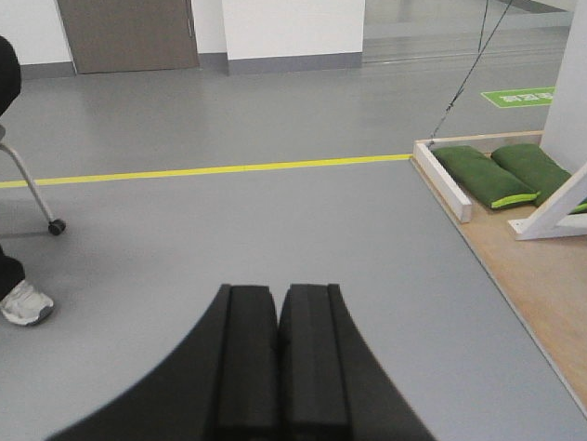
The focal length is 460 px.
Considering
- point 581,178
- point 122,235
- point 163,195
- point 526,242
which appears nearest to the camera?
point 581,178

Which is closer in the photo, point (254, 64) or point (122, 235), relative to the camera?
point (122, 235)

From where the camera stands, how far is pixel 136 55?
11.178 ft

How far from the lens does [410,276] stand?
4.727 ft

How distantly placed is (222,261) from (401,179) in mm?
851

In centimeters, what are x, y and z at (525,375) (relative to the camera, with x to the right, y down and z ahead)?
(55.1, 36.8, 113.8)

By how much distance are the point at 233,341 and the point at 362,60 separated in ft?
11.498

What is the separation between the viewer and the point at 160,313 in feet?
4.466

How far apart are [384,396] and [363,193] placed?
5.862 feet

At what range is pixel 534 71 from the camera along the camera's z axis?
3027 mm

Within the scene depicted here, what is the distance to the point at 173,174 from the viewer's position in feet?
6.793

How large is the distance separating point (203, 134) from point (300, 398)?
95.87 inches

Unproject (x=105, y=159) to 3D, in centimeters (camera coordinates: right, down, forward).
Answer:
(-92.2, -29.9, 223.1)

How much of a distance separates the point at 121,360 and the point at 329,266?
2.188 feet

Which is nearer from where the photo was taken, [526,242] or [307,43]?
[526,242]

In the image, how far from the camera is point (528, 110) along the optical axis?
2.524m

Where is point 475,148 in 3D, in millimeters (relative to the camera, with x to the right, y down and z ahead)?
(791, -316, 2025)

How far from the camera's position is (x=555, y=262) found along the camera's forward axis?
56.66 inches

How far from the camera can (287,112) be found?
264.7 centimetres

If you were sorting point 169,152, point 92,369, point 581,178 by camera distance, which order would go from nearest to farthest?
1. point 92,369
2. point 581,178
3. point 169,152

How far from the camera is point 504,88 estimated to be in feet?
9.180

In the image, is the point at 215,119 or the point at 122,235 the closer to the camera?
the point at 122,235

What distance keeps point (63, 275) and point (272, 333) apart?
1603mm
